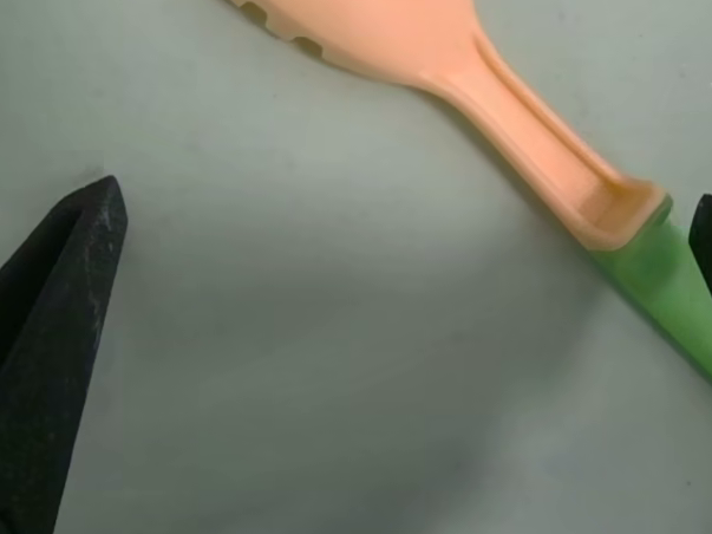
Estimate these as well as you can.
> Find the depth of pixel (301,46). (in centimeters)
approx. 13.0 centimeters
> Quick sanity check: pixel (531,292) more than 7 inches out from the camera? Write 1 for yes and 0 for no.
0
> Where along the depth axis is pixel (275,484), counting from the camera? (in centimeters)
approx. 13.3 centimeters
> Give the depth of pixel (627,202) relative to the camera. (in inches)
approx. 5.2 inches
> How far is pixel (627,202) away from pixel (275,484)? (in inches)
approx. 3.1 inches
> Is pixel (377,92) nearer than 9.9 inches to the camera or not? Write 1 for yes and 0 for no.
1
